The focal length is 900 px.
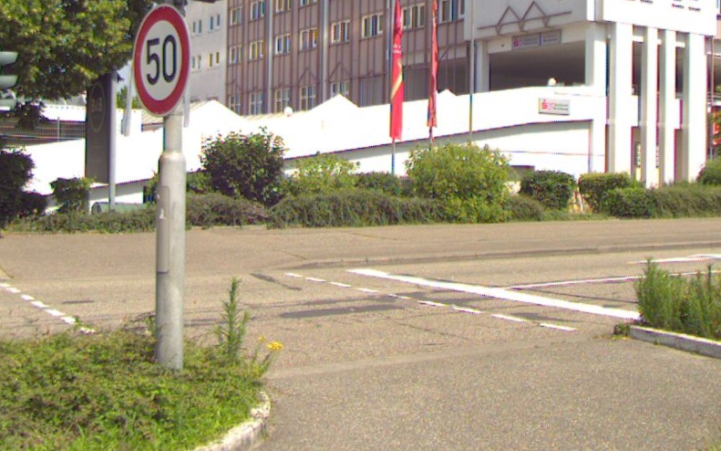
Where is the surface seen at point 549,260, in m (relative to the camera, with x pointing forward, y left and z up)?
(16.01, -3.23, -0.56)

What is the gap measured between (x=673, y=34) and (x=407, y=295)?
3602cm

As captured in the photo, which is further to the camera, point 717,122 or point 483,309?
point 717,122

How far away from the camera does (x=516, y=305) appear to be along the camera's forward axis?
1056 centimetres

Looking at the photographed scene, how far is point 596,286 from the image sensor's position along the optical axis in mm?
12431

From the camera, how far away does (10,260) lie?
45.8 feet

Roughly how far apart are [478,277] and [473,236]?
620cm

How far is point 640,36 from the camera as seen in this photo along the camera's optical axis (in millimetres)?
41467

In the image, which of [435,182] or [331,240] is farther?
[435,182]

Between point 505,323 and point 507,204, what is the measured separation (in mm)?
16385

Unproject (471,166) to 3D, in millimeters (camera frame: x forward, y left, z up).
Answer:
(23928, -2886, 1499)

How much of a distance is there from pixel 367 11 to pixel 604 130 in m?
18.5

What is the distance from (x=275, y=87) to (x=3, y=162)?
45354 mm

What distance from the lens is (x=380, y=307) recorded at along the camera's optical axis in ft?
33.3

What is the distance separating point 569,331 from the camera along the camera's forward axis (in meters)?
8.62

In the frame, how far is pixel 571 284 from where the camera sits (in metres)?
12.4

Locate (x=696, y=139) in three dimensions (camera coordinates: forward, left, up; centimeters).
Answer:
(4478, -1608, 406)

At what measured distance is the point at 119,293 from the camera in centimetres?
1102

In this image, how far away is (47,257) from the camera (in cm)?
1438

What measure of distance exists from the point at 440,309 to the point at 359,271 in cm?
372

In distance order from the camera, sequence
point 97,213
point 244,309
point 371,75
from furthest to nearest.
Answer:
point 371,75
point 97,213
point 244,309

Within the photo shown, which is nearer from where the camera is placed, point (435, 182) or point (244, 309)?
point (244, 309)

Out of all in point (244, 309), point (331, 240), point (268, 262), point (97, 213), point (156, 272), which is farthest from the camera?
point (97, 213)
